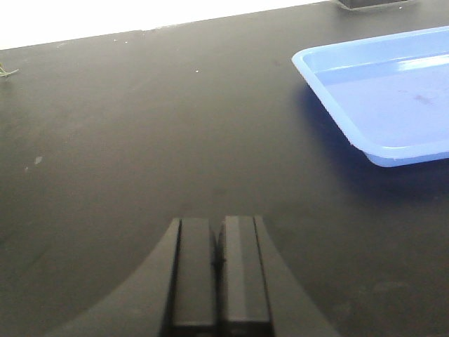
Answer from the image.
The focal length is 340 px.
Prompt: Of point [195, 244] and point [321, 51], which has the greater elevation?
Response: Point [195, 244] is higher.

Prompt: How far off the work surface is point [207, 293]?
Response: Its height is 144 mm.

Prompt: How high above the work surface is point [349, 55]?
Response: Its height is 21 mm.

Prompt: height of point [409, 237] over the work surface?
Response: Its height is 0 mm.

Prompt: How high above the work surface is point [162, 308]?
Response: Its height is 153 mm.

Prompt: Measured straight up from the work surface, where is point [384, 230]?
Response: It's 0 mm up.

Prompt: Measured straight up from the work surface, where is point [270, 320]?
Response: It's 148 mm up.

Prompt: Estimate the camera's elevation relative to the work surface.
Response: It's 217 mm up.

